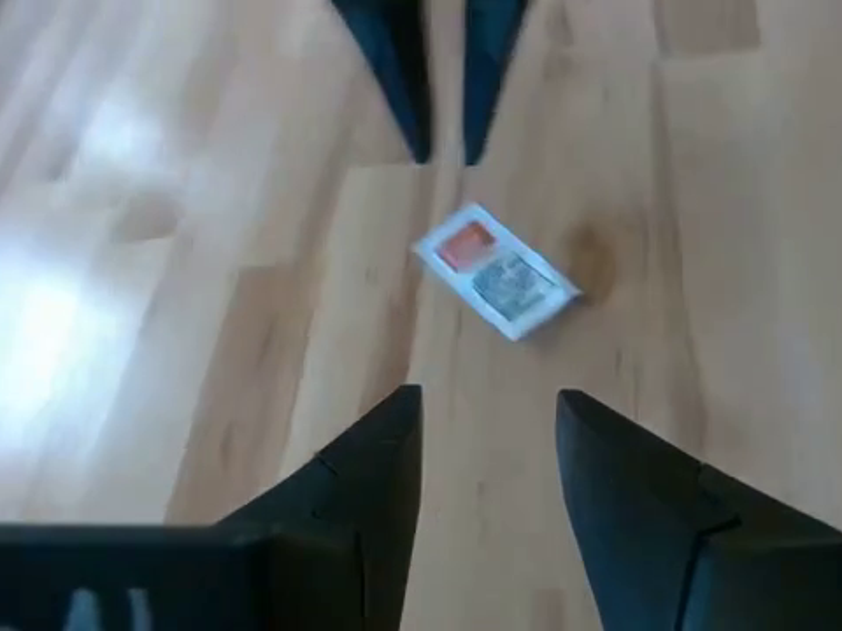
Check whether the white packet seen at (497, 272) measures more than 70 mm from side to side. No.
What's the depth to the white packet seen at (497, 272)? About 8.5 in.
